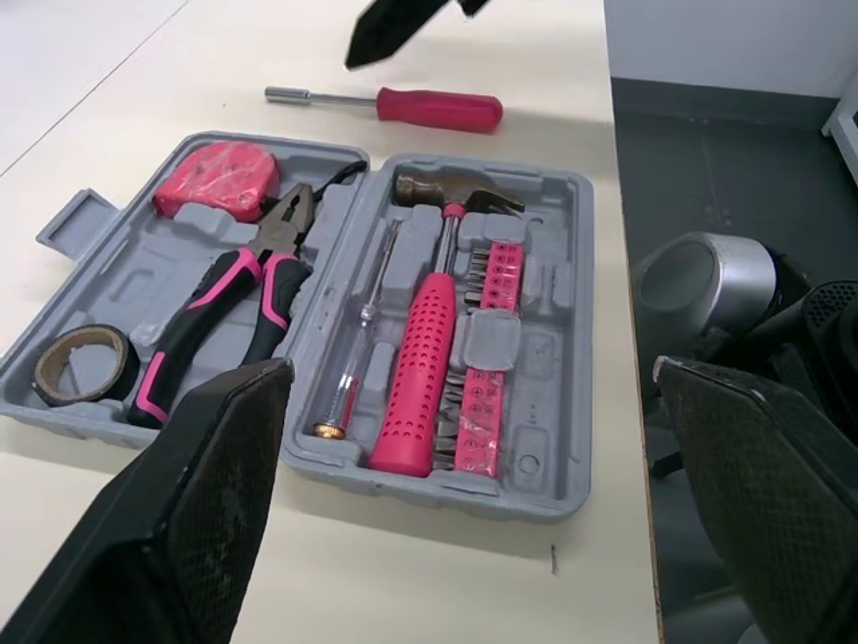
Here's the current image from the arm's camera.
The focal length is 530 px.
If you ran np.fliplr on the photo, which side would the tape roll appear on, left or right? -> right
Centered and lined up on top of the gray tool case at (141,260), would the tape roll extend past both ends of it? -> no
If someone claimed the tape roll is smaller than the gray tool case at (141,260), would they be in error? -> no
